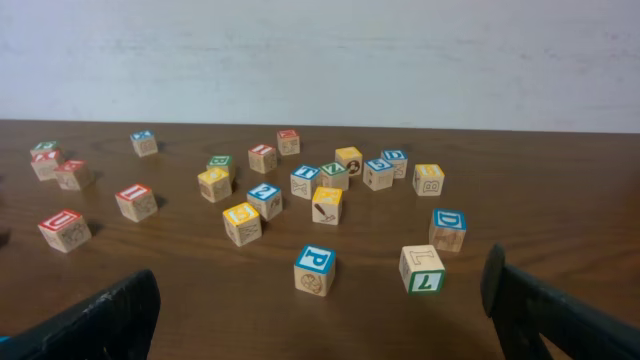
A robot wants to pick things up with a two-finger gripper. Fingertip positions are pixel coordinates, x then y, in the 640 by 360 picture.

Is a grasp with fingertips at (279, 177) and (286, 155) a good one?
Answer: No

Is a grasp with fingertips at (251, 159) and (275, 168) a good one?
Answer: Yes

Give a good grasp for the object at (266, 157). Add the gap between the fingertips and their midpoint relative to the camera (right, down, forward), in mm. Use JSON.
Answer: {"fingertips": [[245, 175], [286, 157]], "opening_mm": 73, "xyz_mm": [-74, -19, 480]}

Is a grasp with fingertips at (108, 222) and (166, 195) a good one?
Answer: Yes

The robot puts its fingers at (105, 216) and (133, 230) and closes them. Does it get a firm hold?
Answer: No

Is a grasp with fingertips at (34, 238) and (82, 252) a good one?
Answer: Yes

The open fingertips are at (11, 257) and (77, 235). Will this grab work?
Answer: No

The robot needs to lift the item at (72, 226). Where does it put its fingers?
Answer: [[37, 245], [99, 225]]

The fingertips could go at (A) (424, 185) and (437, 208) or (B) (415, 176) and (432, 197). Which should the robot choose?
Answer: B

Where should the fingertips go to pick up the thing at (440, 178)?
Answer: [[406, 185], [446, 185]]

